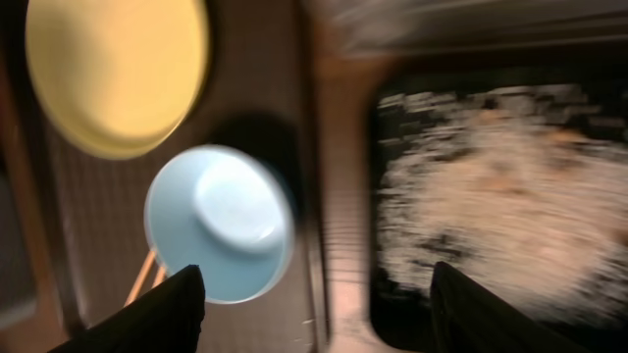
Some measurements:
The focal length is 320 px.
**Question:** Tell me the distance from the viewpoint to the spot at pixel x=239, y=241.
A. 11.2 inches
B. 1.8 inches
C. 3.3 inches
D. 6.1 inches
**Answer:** A. 11.2 inches

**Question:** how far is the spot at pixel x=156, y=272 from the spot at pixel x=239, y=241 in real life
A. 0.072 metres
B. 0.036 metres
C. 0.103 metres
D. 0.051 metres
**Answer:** C. 0.103 metres

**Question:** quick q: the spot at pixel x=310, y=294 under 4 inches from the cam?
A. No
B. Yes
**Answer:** A. No

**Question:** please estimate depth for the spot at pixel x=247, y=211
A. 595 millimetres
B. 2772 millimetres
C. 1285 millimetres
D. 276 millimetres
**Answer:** D. 276 millimetres

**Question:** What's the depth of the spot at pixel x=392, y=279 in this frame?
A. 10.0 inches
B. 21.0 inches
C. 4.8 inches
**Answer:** A. 10.0 inches

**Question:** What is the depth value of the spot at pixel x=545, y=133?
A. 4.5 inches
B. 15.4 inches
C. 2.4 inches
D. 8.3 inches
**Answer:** D. 8.3 inches

